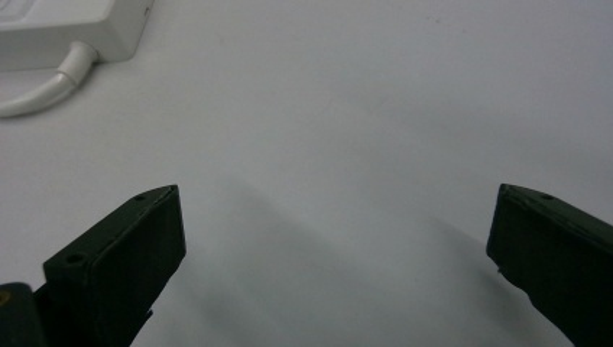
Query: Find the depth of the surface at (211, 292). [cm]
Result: Approximately 10.8 centimeters.
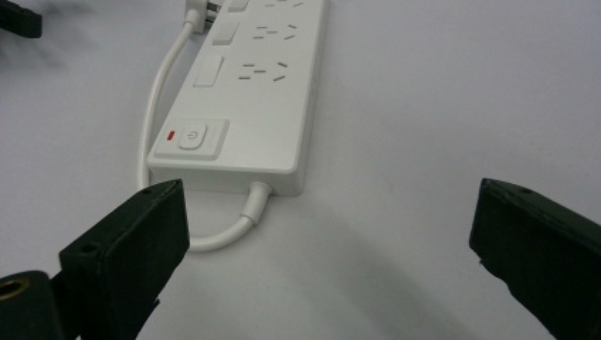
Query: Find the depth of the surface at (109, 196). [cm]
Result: Approximately 18.9 centimeters.
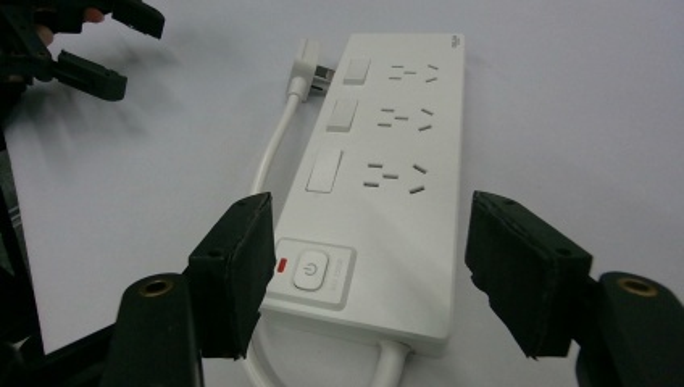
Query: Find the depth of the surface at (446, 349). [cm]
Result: Approximately 14.2 centimeters.
